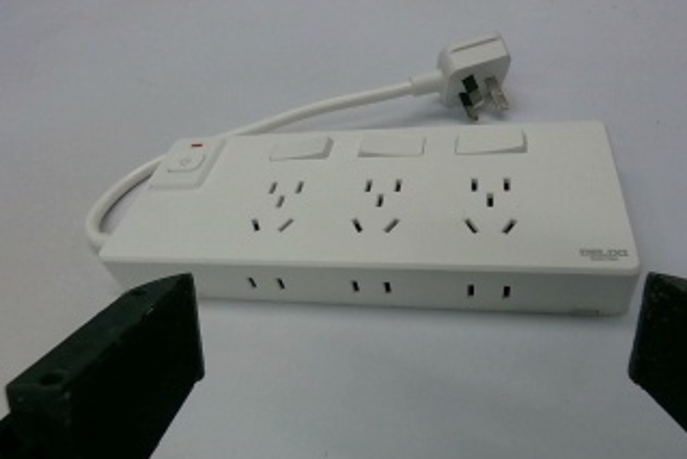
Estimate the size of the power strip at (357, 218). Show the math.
Real size: about 21.0 cm
Opposite edges: (123, 218), (627, 218)
Size in the image = 627 - 123 = 504 px
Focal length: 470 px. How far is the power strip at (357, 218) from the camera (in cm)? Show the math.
Distance from the camera = focal length * real size / size in the image = 470 * 21.0 / 504 = 19.6 cm
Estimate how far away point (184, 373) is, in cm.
8.4
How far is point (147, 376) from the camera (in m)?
0.073
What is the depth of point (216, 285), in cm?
19.6
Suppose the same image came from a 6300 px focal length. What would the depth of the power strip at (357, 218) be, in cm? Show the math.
Distance from the camera = focal length * real size / size in the image = 6300 * 21.0 / 504 = 262.5 cm
